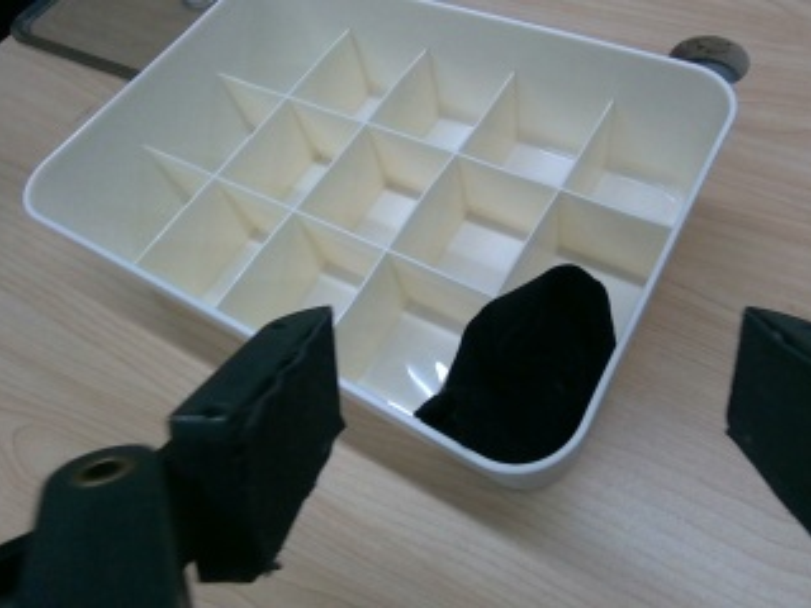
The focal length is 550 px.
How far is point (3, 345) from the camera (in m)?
0.32
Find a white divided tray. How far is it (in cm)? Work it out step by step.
Position in the image: (363, 158)
Opposite edges: (163, 55), (646, 297)
Apparent span = sqrt((646 - 163)^2 + (297 - 55)^2) = 540 px
Physical span ≈ 29.4 cm
Distance = focal length * physical span / apparent span = 550 * 29.4 / 540 = 29.9 cm
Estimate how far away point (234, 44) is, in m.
0.33
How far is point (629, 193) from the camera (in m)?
0.30
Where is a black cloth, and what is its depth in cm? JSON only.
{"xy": [510, 404], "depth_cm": 21.0}
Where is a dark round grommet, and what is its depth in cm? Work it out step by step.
Position in the image: (710, 51)
Opposite edges: (684, 41), (749, 70)
Apparent span = sqrt((749 - 684)^2 + (70 - 41)^2) = 71 px
Physical span ≈ 4.7 cm
Distance = focal length * physical span / apparent span = 550 * 4.7 / 71 = 36.4 cm
